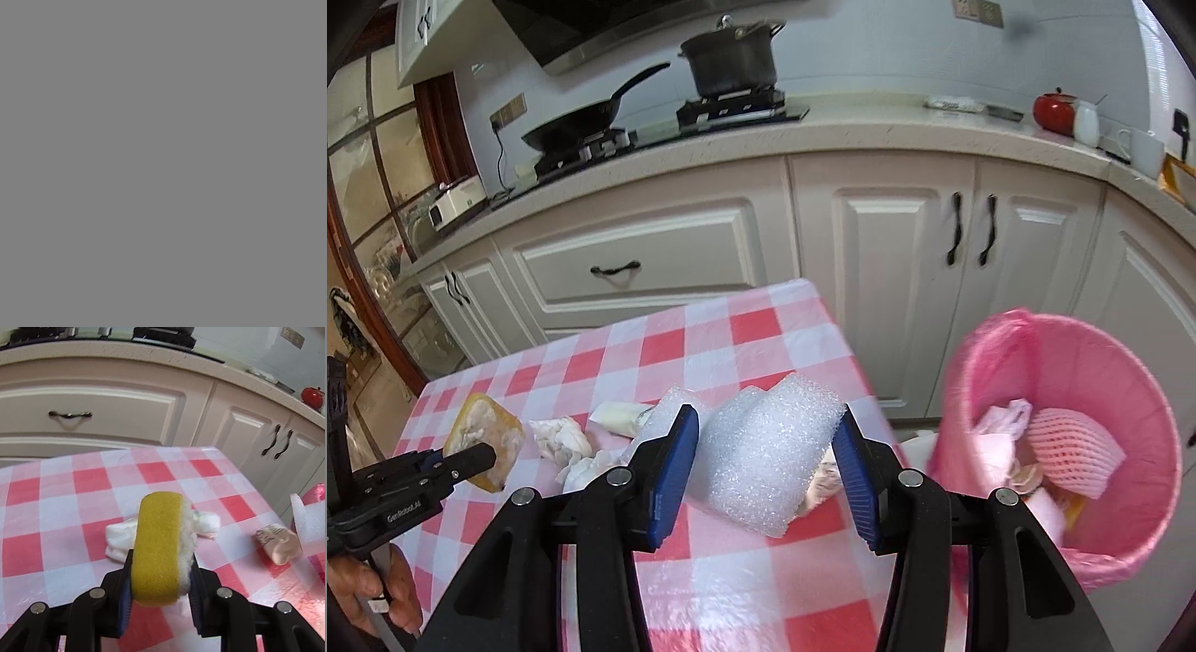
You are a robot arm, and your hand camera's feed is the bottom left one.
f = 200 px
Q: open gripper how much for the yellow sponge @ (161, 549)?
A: ~33 millimeters.
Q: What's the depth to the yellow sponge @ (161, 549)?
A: ~100 millimeters.
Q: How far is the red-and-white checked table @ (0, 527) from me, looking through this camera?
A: ~208 millimeters.
